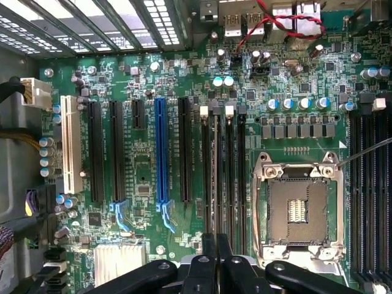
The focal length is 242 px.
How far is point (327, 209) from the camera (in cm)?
20.4
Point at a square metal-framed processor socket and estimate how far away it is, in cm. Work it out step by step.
Position in the image: (300, 208)
Endpoints: (253, 213), (344, 213)
Size in pixels = 344 − 253 = 91 px
Physical size ≈ 7.7 cm
Distance from the camera = focal length × physical size ÷ size in pixels = 242 × 7.7 ÷ 91 = 20.5 cm
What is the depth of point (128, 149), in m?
0.219
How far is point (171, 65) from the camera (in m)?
0.213
